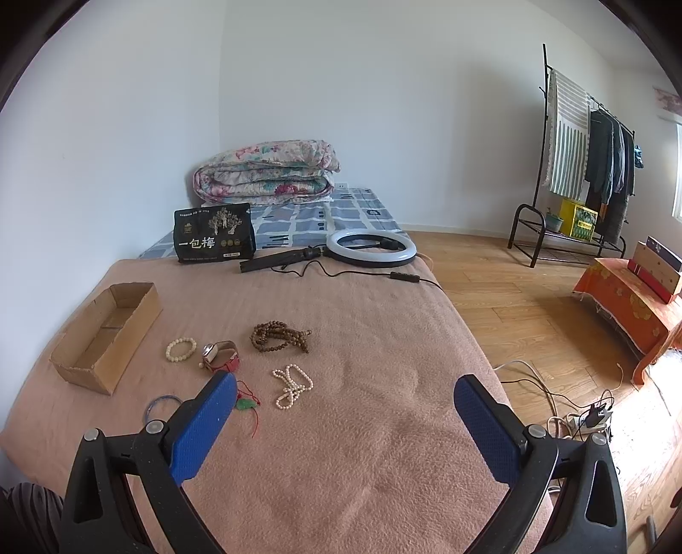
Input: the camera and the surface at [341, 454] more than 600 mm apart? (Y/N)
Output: N
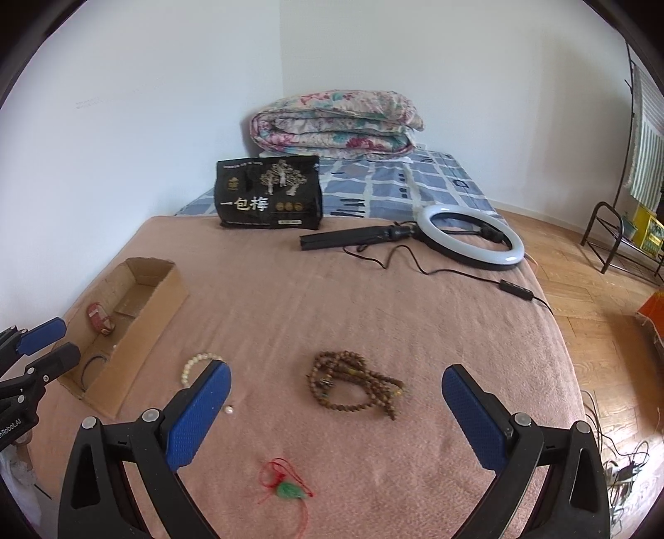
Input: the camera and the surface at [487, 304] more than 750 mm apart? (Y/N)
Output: N
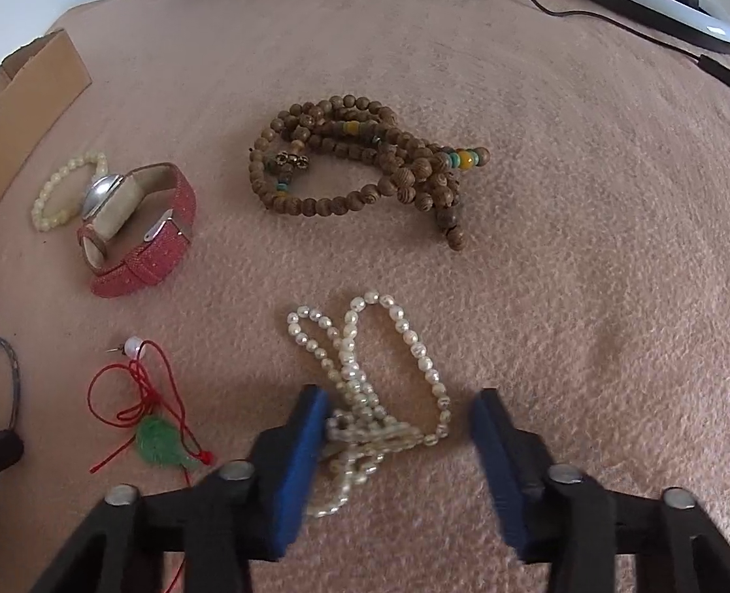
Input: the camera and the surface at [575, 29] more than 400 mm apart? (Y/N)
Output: N
